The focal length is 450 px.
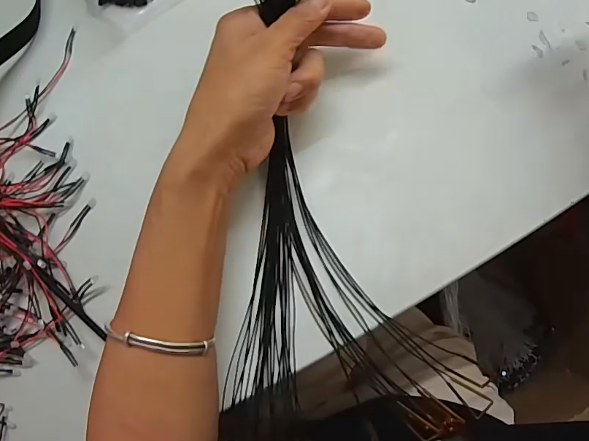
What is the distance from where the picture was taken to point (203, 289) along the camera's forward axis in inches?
9.53

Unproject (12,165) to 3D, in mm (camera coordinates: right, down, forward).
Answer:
(-218, -43, 293)

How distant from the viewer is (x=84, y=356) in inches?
10.67

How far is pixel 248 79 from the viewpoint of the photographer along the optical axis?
0.736ft

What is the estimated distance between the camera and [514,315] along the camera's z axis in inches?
38.04

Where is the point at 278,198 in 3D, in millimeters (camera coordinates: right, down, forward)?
(-10, -14, 287)

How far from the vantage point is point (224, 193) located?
0.804ft

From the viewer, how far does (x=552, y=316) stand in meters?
0.923

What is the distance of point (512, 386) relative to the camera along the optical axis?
941 mm

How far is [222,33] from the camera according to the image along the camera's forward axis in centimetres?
24.2

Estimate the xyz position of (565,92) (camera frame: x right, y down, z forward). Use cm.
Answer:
(21.0, -10.5, 29.8)

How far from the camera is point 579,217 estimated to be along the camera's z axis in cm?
77.6
